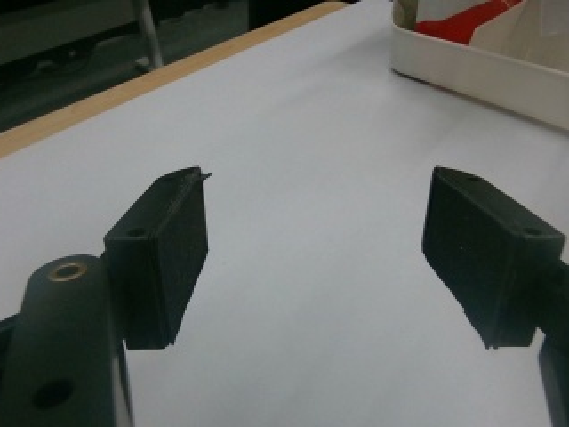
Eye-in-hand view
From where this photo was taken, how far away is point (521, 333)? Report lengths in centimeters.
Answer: ~7.6 cm
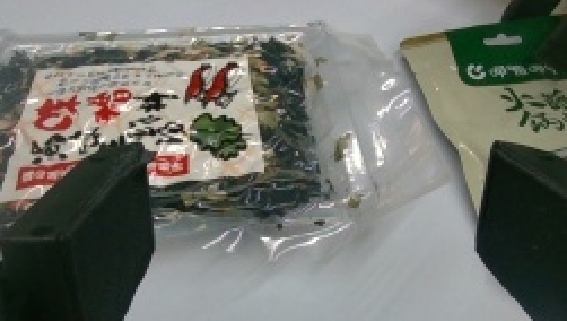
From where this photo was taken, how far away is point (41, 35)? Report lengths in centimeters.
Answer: ~31.4 cm
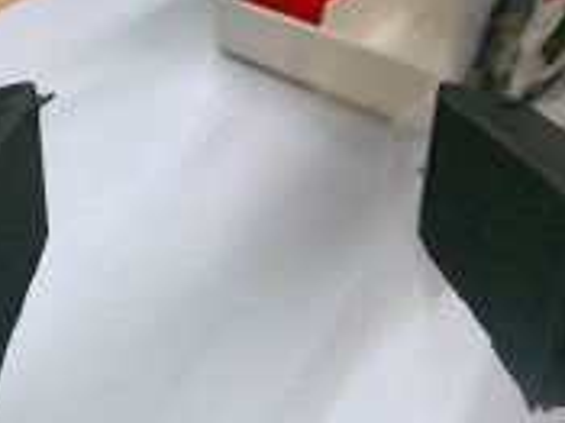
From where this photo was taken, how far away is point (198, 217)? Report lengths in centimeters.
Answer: ~37.6 cm
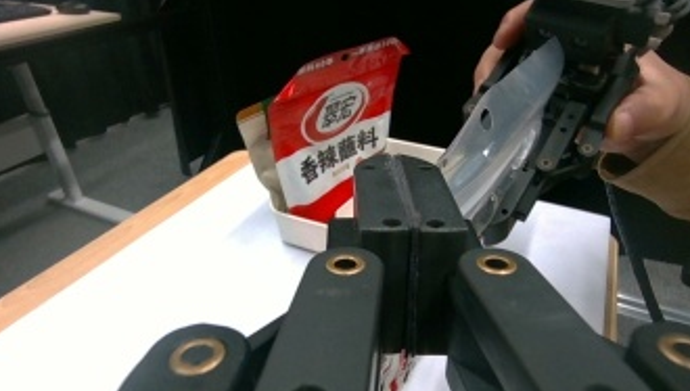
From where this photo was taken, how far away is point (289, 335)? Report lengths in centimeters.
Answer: ~6.2 cm
